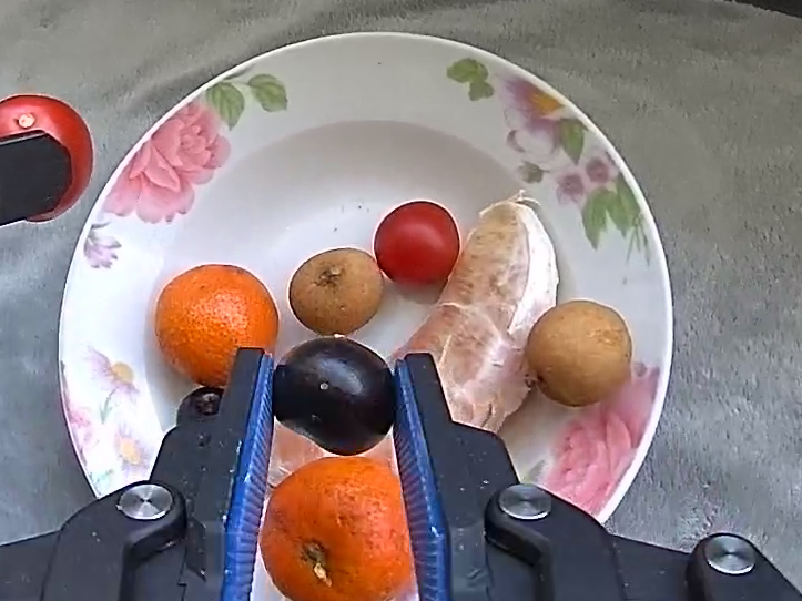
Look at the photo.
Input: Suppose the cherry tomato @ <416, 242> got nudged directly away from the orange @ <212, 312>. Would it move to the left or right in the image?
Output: right
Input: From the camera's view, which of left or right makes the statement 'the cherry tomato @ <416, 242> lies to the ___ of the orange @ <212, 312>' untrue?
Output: left
